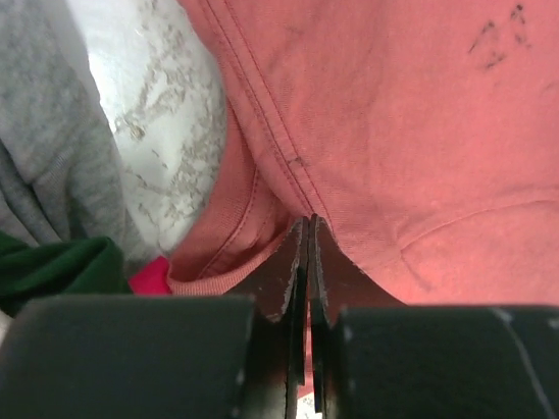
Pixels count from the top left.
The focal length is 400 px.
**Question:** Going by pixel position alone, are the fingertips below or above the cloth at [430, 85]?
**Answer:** below

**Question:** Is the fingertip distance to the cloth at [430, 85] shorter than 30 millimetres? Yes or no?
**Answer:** no

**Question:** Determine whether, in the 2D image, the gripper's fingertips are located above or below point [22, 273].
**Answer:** above

